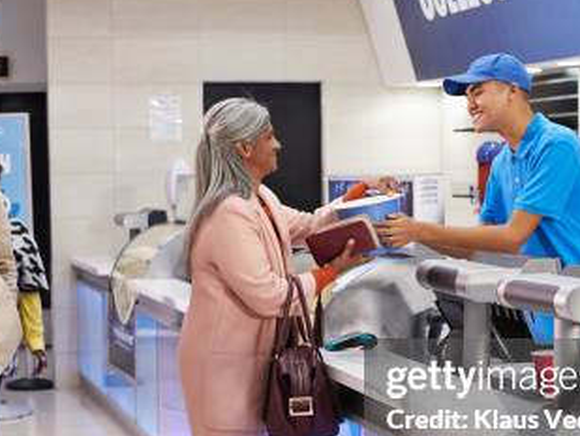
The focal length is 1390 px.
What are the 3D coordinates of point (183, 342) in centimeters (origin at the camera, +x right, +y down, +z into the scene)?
(-30, 35, 385)

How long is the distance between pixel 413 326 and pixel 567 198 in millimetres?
558

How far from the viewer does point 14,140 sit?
9.69 m

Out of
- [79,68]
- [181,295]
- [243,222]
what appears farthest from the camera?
[79,68]

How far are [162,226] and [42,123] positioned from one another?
502cm

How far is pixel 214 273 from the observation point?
3.76 metres

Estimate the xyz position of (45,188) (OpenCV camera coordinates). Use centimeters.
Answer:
(-224, -27, 1276)

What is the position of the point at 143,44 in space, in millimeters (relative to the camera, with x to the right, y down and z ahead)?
(-995, -1178, 9482)

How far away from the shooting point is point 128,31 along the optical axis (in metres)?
9.45

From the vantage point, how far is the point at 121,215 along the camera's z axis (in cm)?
903

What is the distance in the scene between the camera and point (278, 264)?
381 cm

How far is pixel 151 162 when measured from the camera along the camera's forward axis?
9.56m

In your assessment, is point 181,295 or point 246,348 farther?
point 181,295

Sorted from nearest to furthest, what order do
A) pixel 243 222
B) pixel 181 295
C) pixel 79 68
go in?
1. pixel 243 222
2. pixel 181 295
3. pixel 79 68

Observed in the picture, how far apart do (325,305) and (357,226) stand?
49 cm

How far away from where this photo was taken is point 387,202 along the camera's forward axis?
12.3 ft

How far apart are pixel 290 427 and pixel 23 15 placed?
7.79 metres

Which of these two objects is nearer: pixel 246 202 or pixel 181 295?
pixel 246 202

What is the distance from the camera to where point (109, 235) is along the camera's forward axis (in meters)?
9.58

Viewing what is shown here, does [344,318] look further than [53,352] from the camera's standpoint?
No

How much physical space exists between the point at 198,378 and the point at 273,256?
393 mm

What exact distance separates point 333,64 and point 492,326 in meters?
6.52

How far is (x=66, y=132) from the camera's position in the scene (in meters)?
9.41
